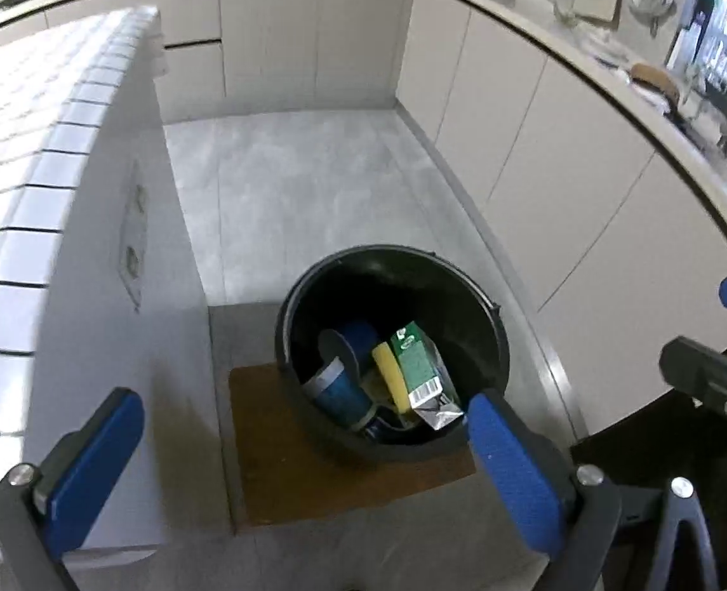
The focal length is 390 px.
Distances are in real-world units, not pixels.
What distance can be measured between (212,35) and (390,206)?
1060 millimetres

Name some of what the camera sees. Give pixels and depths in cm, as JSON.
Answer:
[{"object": "black round trash bucket", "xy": [491, 350], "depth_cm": 40.7}, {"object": "green carton", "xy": [418, 369], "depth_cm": 41.9}, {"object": "brown mat", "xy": [288, 470], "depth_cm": 50.6}, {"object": "blue paper cup", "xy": [339, 391], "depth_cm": 44.9}]

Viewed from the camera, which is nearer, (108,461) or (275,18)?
(108,461)

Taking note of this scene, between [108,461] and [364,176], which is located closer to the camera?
[108,461]

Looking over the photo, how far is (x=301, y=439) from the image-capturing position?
0.535 meters

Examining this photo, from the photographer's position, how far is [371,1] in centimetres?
135.0

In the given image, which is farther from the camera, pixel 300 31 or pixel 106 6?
pixel 300 31

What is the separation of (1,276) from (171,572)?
90.3 centimetres

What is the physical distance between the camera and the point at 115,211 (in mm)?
312

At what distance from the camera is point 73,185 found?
186 millimetres

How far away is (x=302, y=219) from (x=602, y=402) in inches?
45.41

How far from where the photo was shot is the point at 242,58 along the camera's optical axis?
4.685 ft

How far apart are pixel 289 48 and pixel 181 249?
1.252 meters

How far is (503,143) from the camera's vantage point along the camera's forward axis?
1.171 metres

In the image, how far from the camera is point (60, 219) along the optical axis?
16.9cm

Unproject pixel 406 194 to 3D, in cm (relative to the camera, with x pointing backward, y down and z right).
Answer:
(-152.2, -40.1, 18.0)

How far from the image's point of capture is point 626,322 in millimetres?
829

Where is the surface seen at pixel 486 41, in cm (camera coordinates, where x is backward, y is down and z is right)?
(-107.3, -84.4, 45.4)
